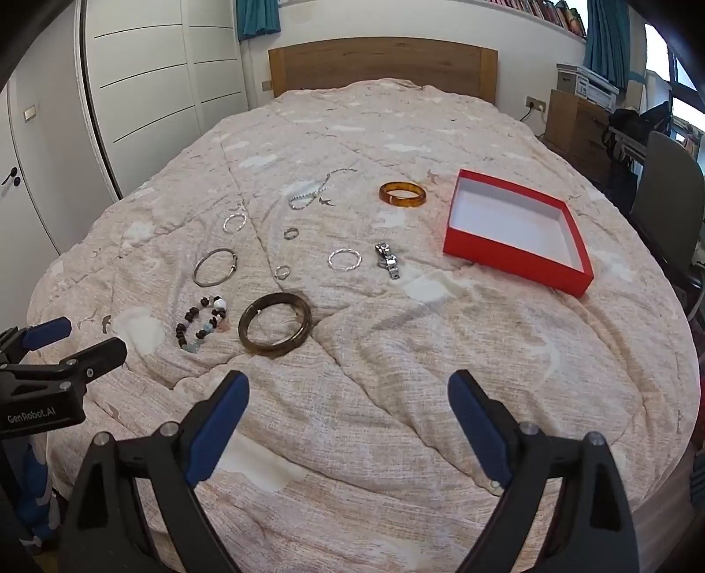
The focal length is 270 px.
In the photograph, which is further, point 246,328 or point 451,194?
point 451,194

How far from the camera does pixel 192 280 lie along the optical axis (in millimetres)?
321

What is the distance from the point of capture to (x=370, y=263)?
0.306 metres

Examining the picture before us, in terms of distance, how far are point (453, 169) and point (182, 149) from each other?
144.8cm

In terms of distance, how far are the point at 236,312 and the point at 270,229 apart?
0.135m

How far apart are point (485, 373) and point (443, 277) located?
11.4cm

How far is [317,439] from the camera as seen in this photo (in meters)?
0.179

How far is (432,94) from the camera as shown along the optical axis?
110.7 cm

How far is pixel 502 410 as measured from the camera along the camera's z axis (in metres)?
0.074

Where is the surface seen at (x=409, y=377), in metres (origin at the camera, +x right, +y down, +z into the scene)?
(0.047, 0.063, 0.203)

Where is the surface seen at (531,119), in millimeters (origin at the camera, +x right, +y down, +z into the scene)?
(1328, -1292, 1309)

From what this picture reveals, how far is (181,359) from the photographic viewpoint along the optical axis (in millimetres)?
234

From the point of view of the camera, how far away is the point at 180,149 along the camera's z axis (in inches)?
44.60

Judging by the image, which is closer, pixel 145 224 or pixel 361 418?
pixel 361 418

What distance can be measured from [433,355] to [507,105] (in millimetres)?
2056

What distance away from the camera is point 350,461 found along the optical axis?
0.556ft

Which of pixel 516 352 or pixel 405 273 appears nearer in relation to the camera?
pixel 516 352
